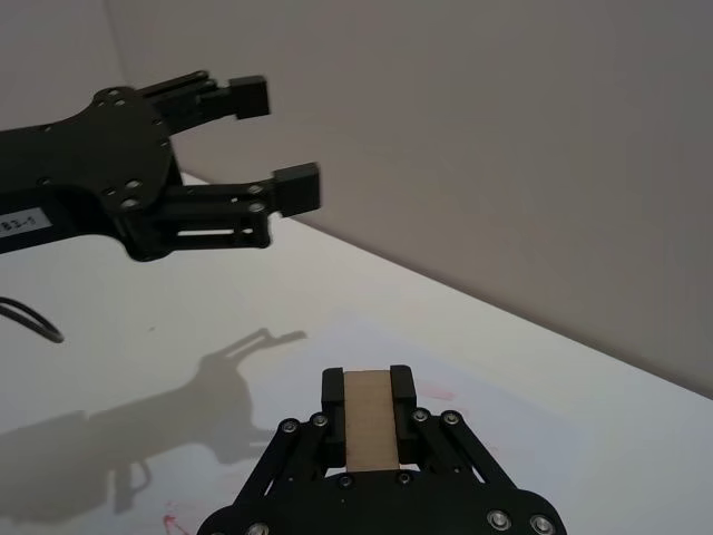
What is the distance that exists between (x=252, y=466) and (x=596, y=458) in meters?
0.220

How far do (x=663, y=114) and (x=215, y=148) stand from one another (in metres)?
0.478

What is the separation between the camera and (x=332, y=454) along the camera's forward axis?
0.463 feet

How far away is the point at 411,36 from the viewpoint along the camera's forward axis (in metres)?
0.326

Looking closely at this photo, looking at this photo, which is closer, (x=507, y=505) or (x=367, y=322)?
(x=507, y=505)

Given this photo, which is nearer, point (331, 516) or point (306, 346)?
point (331, 516)

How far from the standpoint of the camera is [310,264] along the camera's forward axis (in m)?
0.445

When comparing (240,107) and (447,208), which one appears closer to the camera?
(240,107)

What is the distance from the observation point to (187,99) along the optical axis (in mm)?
191

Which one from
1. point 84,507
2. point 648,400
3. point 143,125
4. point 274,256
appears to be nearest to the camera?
point 143,125

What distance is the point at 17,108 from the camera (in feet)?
1.614

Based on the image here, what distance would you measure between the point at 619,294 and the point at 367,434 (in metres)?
0.268

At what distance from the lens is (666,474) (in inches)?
10.75

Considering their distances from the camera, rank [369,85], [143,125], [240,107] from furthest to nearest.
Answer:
1. [369,85]
2. [240,107]
3. [143,125]

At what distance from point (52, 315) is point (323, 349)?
0.243 metres

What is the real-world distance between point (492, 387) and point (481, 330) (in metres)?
0.059

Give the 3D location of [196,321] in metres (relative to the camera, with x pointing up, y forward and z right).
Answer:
(-0.046, 0.376, -0.136)

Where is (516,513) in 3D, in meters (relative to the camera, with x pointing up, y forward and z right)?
(-0.055, 0.098, 0.036)

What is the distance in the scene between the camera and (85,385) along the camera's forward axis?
32.1cm

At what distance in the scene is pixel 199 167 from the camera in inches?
24.05

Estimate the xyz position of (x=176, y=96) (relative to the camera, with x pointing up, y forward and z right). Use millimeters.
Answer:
(74, 187, -77)

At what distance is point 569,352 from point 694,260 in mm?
112

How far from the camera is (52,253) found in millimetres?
455
